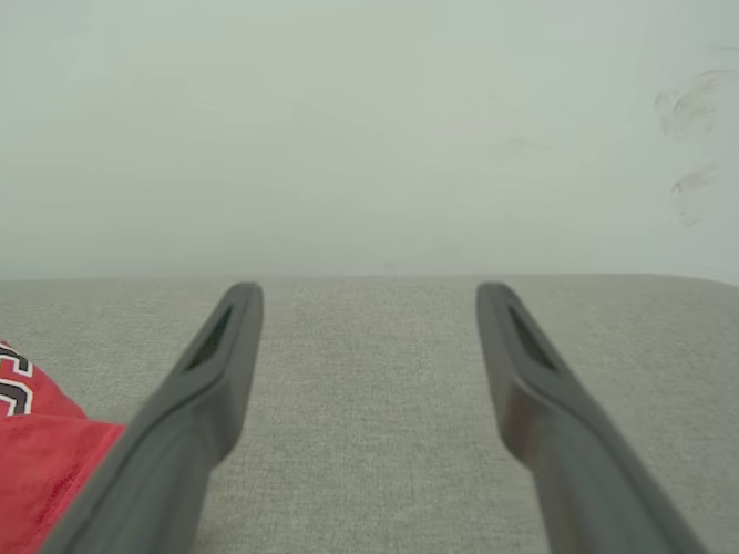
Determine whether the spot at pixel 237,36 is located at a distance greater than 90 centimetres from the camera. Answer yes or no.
No
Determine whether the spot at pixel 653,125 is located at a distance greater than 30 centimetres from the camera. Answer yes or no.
Yes
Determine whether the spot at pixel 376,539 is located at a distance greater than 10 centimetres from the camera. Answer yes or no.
Yes
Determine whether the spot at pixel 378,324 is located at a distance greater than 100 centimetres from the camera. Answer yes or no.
No
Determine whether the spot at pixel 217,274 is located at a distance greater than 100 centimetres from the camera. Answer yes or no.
No
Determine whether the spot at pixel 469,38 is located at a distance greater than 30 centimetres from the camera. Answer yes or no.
Yes
